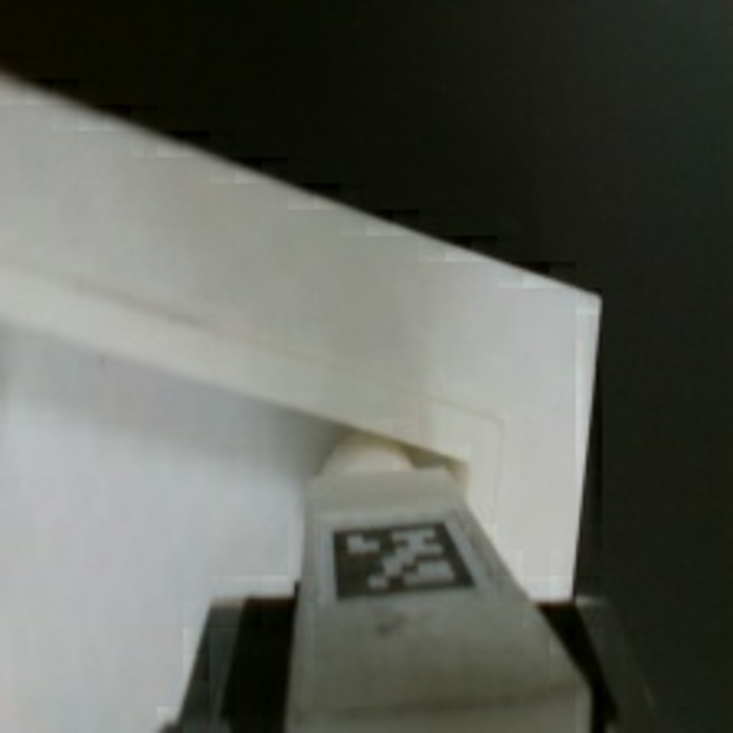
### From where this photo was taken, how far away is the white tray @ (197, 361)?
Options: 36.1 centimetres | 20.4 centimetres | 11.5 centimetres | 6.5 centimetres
11.5 centimetres

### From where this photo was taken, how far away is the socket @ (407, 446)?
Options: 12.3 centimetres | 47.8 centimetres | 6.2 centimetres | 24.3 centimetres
12.3 centimetres

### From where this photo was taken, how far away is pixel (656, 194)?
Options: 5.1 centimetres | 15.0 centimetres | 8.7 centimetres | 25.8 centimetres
15.0 centimetres

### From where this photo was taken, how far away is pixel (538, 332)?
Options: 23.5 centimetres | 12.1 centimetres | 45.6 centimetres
12.1 centimetres

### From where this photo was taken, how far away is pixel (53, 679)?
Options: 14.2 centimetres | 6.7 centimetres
14.2 centimetres

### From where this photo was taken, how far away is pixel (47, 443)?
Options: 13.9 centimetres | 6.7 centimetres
13.9 centimetres

